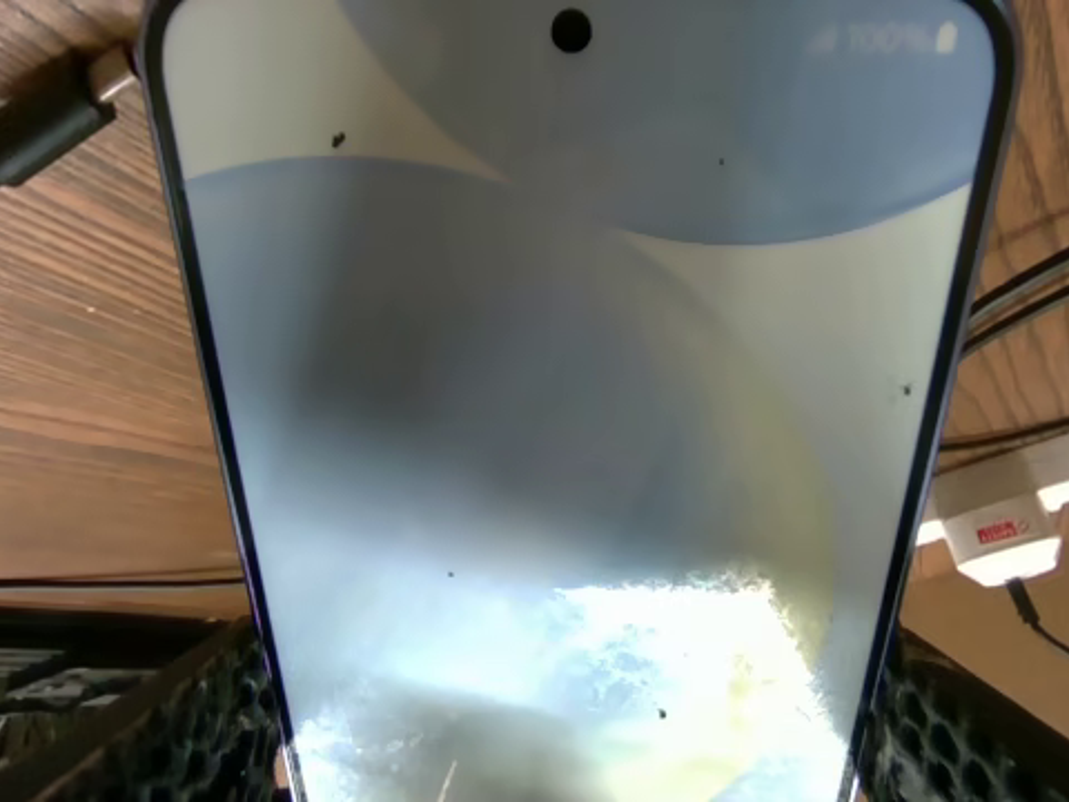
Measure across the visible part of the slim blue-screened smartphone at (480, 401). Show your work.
True size ≈ 7.2 cm
Edge pixels: (212, 401), (945, 401)
Apparent size = 945 - 212 = 733 px
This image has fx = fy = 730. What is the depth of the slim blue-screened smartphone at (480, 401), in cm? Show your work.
Depth = focal length × true size / apparent size = 730 × 7.2 / 733 = 7.2 cm
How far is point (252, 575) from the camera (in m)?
0.079
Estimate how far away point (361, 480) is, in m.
0.074
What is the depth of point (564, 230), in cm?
6.4
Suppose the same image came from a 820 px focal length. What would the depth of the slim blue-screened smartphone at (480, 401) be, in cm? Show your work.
Depth = focal length × true size / apparent size = 820 × 7.2 / 733 = 8.1 cm
